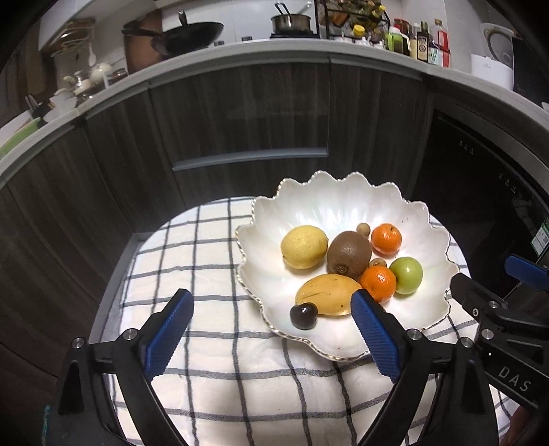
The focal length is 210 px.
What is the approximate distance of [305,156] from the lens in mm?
709

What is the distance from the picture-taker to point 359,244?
243 mm

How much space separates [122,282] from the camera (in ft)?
2.771

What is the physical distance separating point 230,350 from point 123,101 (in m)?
0.830

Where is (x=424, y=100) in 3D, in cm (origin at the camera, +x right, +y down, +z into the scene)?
(56.0, -48.9, 50.5)

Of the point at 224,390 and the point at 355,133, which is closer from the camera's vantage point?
the point at 224,390

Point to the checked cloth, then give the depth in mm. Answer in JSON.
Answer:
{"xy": [213, 349], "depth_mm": 214}

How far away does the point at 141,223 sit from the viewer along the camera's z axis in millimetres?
928

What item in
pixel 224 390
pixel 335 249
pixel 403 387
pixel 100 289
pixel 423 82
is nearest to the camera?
pixel 403 387

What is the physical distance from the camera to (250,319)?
0.243 m

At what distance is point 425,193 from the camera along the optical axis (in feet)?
2.202

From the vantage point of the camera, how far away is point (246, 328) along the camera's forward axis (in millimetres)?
235

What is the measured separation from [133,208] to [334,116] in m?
0.952

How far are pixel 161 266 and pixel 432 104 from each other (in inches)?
37.03

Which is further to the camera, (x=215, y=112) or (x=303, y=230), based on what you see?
(x=215, y=112)

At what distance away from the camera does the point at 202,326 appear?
236 millimetres

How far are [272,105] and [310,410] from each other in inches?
28.81

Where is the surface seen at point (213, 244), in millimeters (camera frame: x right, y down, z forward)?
(-96, 18, 338)

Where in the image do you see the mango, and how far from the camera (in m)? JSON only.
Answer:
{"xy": [327, 294], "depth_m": 0.216}
